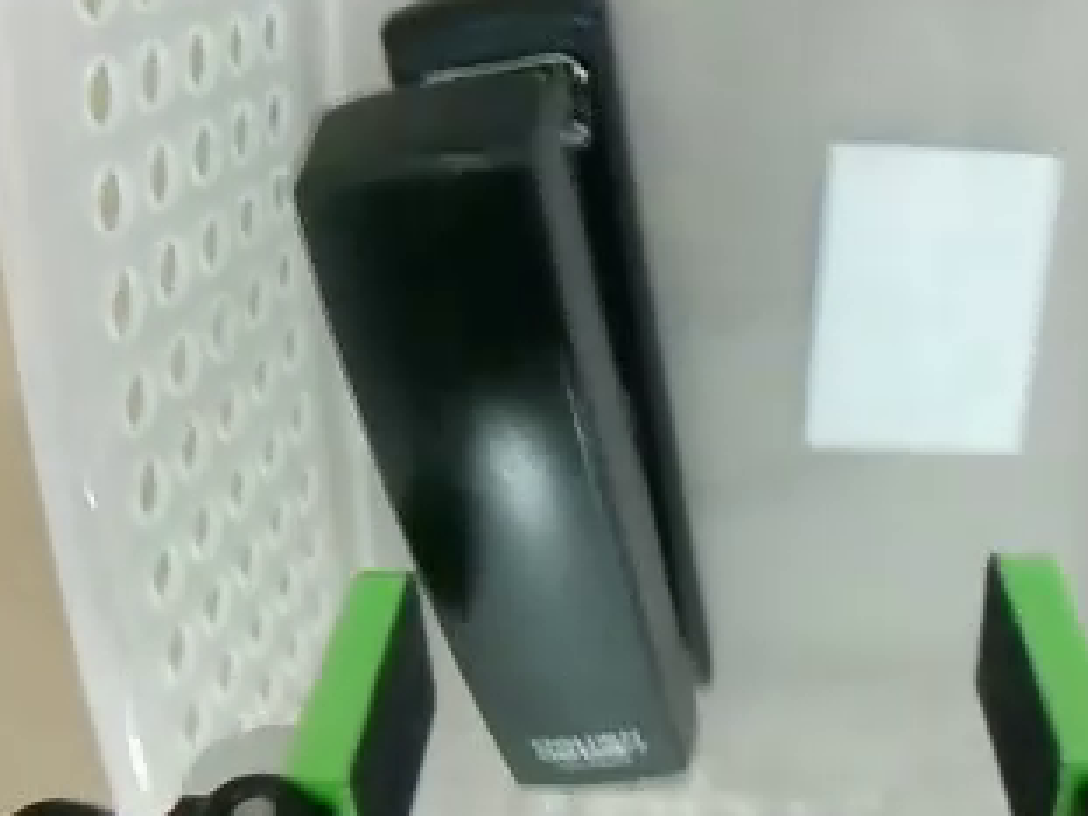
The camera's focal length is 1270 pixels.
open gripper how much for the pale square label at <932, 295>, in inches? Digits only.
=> 1.4
